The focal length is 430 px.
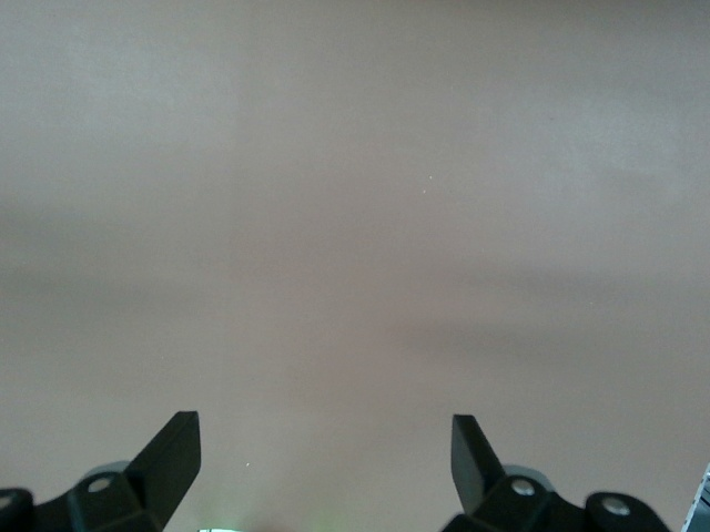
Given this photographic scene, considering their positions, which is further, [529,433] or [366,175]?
[529,433]

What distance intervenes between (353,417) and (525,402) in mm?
248

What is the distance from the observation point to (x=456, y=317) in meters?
0.585

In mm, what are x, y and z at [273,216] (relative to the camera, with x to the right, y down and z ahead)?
(-108, -66, 552)

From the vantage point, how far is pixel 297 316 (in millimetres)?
582

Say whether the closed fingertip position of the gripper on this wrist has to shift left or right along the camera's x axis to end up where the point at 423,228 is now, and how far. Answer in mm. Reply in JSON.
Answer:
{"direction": "right", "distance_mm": 95}

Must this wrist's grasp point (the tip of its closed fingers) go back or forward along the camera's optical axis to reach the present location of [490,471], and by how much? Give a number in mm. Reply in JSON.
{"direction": "back", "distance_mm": 50}

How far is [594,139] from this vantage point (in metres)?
0.533

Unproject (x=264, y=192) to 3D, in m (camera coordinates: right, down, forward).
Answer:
(-0.118, -0.096, 0.544)

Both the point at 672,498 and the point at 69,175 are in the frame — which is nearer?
the point at 69,175

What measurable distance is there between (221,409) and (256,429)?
59 millimetres

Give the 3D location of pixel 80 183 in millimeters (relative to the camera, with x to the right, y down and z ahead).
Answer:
(-350, -106, 536)

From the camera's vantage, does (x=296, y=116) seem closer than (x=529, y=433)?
Yes

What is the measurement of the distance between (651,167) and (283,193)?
1.540 feet

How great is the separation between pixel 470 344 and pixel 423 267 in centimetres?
13.0

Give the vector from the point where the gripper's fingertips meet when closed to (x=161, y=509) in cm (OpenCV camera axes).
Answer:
(-4.6, 1.0, -4.2)

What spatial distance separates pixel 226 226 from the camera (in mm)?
554

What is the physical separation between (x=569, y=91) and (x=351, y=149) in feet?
0.904

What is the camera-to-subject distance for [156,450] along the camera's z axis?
0.122m

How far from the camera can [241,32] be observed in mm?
500

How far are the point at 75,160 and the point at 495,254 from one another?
21.49 inches

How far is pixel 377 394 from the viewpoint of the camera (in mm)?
611

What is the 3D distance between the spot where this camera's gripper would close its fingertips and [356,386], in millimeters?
457

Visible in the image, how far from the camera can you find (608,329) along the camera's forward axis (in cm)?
58.9

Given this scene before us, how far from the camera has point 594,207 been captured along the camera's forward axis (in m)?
0.552
